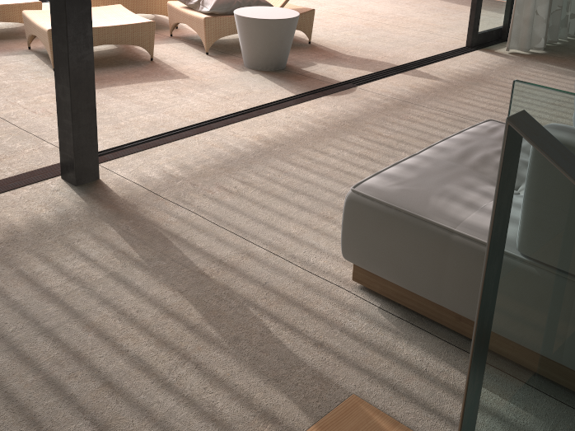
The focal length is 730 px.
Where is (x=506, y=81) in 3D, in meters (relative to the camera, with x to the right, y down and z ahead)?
(1.55, -0.95, 5.09)

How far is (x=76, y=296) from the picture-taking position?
96.9 inches

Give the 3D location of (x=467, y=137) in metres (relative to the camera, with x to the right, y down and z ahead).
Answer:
(0.70, -0.30, 2.82)

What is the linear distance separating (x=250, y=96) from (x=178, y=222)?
1811 mm

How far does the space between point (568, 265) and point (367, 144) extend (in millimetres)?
2368

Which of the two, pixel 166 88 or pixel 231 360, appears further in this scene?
pixel 166 88

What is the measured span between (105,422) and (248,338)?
0.51 meters

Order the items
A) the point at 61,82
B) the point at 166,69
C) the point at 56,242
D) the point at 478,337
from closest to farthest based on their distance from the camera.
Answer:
1. the point at 478,337
2. the point at 56,242
3. the point at 61,82
4. the point at 166,69

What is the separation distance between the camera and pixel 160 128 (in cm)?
397

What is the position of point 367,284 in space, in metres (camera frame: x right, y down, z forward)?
(0.28, 0.23, 2.55)

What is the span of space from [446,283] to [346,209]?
1.36 feet

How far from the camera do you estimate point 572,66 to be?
18.2 feet

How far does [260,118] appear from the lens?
13.6 ft

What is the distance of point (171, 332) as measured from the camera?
7.58 ft

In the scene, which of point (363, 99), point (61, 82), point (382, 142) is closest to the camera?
point (61, 82)

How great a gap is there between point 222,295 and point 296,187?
0.94m

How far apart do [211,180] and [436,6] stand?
5.35 metres

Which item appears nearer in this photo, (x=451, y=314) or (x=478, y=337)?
(x=478, y=337)

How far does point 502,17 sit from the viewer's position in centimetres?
626

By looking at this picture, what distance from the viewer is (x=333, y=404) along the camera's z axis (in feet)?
6.76

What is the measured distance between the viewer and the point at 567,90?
16.2ft

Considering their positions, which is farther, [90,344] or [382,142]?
[382,142]

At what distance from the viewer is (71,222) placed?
2.92m
